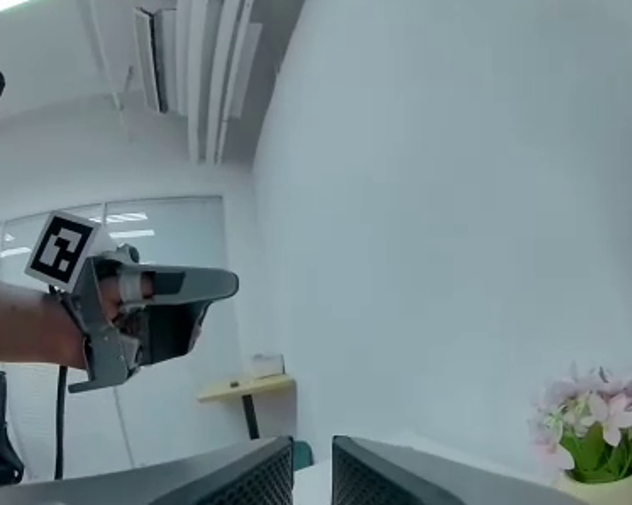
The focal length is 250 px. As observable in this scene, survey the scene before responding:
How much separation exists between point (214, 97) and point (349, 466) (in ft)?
7.294

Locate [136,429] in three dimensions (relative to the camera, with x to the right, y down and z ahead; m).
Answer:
(-1.419, 1.282, 1.415)

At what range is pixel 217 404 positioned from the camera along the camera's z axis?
169.9 cm

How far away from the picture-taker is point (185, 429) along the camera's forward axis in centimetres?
154.3

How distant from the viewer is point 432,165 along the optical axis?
0.525 m

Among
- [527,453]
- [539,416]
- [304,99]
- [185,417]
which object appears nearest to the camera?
[539,416]

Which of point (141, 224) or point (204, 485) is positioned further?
point (141, 224)

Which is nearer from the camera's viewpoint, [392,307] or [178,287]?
[178,287]

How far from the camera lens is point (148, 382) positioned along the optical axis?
1581 mm

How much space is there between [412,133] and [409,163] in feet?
0.236

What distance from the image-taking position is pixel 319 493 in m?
0.318

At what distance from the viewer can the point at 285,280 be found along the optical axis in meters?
1.571

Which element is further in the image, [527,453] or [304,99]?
[304,99]

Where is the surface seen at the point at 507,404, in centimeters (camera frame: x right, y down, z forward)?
(34.0, 24.6, 32.9)

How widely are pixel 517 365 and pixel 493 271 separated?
0.164 meters

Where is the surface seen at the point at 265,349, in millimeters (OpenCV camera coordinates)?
(-431, 800, 1996)

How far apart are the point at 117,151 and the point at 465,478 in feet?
9.808

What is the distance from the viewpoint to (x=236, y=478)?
0.057 metres

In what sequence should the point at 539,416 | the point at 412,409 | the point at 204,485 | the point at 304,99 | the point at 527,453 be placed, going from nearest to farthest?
1. the point at 204,485
2. the point at 539,416
3. the point at 527,453
4. the point at 412,409
5. the point at 304,99

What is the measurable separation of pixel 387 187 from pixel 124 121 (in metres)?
2.474

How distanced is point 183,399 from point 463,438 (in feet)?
6.478

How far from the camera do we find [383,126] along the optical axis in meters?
0.674

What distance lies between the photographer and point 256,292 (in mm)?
2143
